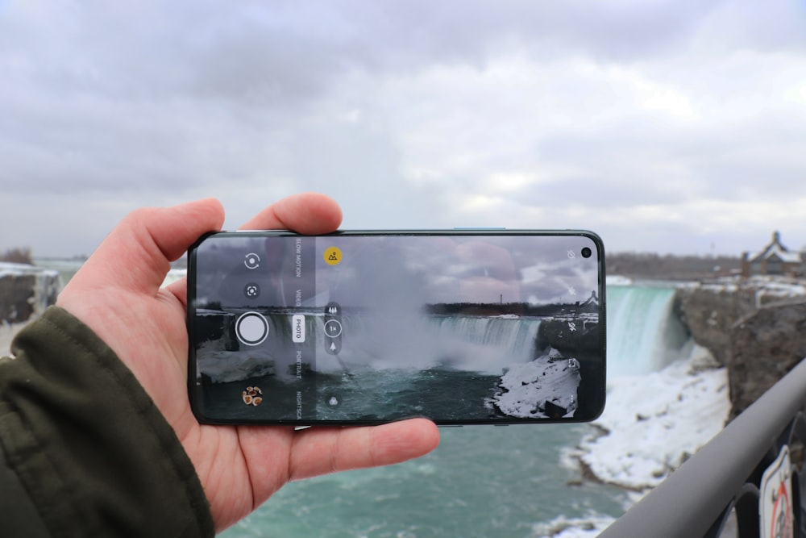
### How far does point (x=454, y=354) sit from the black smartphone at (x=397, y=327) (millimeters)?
roughly 24mm

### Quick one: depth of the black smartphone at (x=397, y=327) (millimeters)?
Estimated at 270mm.

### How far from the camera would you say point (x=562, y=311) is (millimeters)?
The camera is 272mm from point (x=562, y=311).

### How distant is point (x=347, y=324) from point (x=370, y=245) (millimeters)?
It comes to 32mm.

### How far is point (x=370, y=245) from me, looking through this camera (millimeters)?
The camera is 277mm from point (x=370, y=245).

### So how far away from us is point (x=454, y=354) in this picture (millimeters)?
Looks like 270mm.

